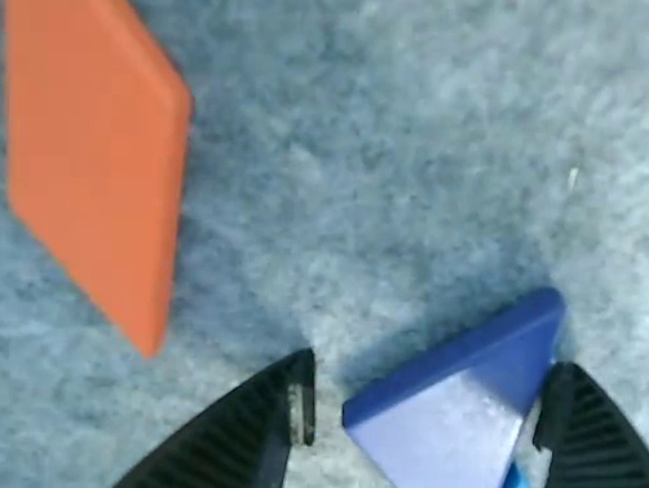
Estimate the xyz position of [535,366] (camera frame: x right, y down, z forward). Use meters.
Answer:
(0.039, 0.022, 0.105)

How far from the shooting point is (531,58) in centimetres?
9.3

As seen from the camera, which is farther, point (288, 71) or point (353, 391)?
point (353, 391)

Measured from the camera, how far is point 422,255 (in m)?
0.11

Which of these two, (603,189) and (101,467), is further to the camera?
(101,467)

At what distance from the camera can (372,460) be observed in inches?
4.49

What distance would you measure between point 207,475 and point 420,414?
4.1 centimetres

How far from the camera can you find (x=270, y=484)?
97mm

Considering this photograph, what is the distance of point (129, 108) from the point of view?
90 mm

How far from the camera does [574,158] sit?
98 mm

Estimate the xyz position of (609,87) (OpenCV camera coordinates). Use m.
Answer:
(0.046, -0.025, 0.094)

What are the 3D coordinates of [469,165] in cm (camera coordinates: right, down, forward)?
(2.5, -1.4, 10.0)

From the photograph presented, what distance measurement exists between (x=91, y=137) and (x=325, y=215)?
39mm

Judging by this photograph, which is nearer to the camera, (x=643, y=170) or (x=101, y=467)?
(x=643, y=170)

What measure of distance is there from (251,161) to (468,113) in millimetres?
38

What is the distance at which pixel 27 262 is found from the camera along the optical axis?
112mm

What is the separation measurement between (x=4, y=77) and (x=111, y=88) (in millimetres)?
23

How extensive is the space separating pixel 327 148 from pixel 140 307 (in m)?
0.04

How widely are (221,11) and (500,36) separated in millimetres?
44

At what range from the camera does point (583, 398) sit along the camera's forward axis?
0.10 m

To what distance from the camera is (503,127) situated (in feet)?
0.32
